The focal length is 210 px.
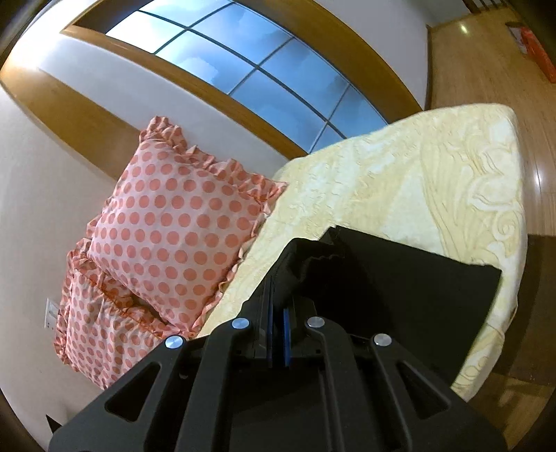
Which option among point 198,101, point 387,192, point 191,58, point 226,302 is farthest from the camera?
point 191,58

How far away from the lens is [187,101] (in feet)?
1.850

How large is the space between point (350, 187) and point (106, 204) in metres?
0.624

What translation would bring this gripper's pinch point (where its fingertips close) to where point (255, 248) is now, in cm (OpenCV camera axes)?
(-4.2, 0.6, 28.0)

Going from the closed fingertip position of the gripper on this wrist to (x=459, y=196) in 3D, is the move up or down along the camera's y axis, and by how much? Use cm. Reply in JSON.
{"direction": "up", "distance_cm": 6.0}

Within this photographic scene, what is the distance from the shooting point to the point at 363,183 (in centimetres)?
23.6

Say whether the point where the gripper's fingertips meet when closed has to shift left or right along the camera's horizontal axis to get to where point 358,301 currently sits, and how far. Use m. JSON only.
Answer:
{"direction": "right", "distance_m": 0.062}

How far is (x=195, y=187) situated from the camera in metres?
0.436

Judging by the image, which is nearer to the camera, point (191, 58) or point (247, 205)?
point (247, 205)

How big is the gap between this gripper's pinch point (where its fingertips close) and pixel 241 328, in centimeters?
5.7

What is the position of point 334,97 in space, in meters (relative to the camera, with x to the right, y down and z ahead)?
(0.368, -0.826, 1.155)

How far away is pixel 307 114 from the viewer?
109.8 cm

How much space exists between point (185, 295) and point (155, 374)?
42.5 cm

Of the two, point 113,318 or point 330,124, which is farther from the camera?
point 330,124

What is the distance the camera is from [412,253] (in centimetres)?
13.5

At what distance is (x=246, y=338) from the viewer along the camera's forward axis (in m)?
0.073

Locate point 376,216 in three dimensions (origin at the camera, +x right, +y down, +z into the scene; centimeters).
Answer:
(9.7, -1.0, 19.3)

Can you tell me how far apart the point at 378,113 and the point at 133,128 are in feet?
5.035

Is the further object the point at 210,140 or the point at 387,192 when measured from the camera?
the point at 210,140

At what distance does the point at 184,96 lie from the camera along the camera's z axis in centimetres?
55.8

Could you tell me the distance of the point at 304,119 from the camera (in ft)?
3.584

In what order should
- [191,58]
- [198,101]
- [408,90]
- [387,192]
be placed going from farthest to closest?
[408,90], [191,58], [198,101], [387,192]

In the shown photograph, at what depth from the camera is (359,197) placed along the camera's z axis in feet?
0.758

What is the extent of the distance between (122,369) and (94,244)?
1.222 feet

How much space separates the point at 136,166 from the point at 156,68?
414 mm

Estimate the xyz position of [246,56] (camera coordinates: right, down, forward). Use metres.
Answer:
(-0.177, -0.971, 0.935)

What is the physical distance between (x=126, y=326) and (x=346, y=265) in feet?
1.926
